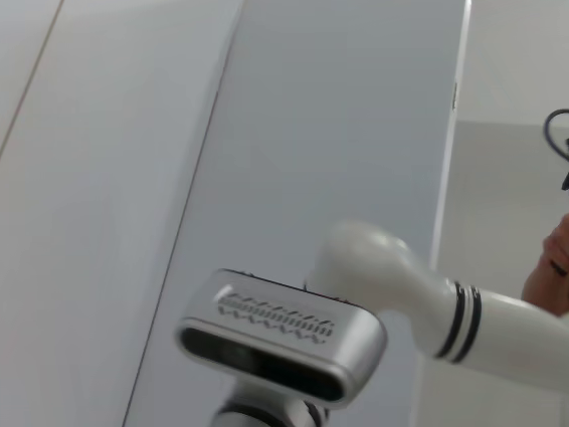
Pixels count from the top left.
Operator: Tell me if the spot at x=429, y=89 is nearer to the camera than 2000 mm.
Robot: Yes
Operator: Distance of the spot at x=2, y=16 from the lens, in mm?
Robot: 564
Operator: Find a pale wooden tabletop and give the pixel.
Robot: Not found
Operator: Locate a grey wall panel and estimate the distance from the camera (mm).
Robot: x=333, y=131, 942 mm
